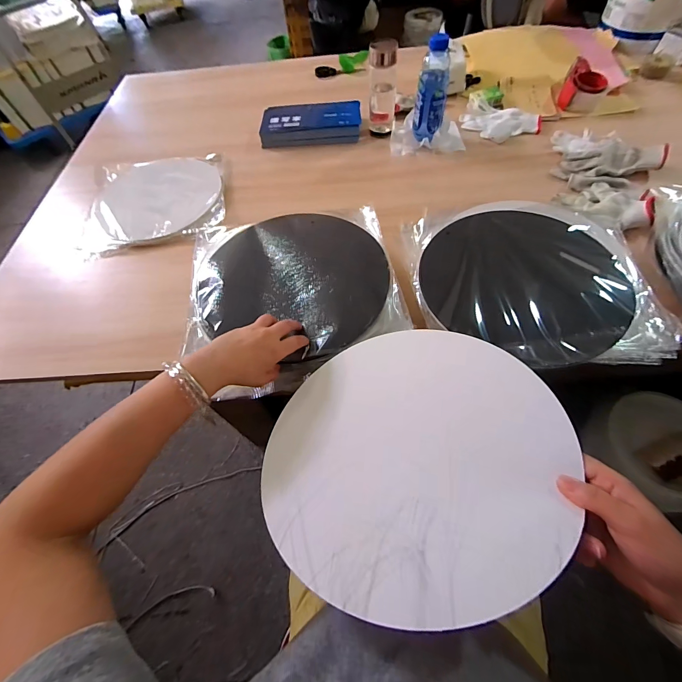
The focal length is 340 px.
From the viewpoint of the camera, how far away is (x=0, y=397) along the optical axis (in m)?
1.278

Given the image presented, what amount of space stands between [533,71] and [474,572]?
1.269 meters

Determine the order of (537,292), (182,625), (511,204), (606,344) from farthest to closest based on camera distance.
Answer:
(182,625) → (511,204) → (537,292) → (606,344)

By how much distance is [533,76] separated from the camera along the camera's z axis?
3.128 ft

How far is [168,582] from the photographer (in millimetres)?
1048

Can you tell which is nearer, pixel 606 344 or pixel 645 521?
pixel 645 521

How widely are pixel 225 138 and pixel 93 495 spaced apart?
96.9cm

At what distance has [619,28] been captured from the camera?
101.1cm

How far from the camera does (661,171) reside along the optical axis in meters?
0.743

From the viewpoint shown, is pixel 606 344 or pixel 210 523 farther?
pixel 210 523

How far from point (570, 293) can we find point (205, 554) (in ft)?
4.040

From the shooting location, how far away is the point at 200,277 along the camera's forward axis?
54.3 centimetres

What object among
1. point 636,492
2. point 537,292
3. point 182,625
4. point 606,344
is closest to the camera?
point 636,492

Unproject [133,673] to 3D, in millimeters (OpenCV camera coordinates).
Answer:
(-137, 220, 222)

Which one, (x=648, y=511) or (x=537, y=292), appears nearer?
(x=648, y=511)

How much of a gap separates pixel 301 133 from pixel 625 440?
1.079 metres

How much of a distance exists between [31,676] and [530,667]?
13.62 inches

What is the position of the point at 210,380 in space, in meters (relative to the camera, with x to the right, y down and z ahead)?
(-0.139, 0.043, 0.358)

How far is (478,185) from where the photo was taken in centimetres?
73.2

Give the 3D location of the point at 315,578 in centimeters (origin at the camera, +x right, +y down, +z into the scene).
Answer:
(-2.0, 19.0, 26.9)

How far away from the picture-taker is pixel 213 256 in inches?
22.22

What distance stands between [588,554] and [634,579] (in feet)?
0.144

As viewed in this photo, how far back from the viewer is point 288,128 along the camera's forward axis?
874 millimetres
